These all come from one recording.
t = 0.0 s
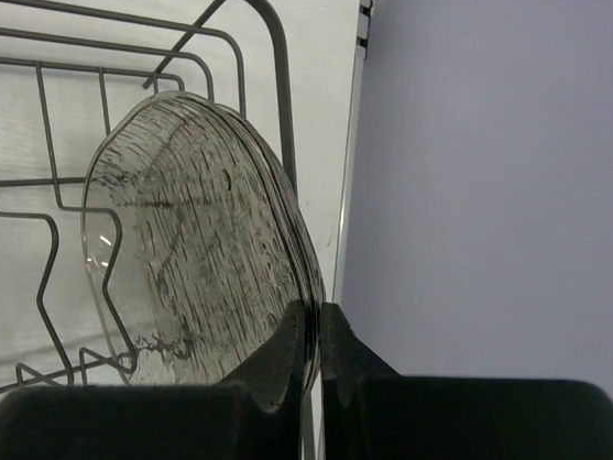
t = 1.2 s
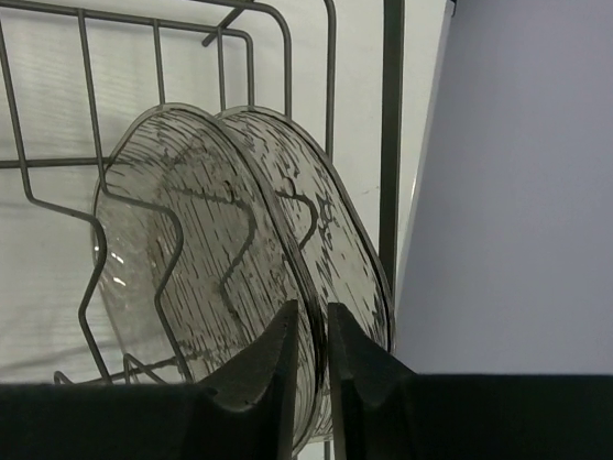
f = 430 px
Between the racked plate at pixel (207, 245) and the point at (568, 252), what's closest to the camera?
The racked plate at pixel (207, 245).
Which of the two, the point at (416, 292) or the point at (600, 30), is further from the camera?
The point at (416, 292).
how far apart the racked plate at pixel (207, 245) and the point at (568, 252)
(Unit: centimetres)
25.0 cm.
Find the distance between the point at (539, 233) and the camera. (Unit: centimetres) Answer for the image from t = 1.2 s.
31.2 cm.
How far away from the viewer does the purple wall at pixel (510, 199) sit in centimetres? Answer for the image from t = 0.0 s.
32.8 cm.
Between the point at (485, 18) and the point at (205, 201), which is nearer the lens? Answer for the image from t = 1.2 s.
The point at (205, 201).
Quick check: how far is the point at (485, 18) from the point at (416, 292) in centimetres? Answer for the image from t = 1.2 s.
23.9 cm.
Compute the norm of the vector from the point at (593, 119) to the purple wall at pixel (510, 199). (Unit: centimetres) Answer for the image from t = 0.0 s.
7.6 cm.
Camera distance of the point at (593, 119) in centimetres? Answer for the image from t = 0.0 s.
28.8 cm.
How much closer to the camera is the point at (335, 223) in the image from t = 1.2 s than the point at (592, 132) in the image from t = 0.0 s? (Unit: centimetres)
11.9 cm.
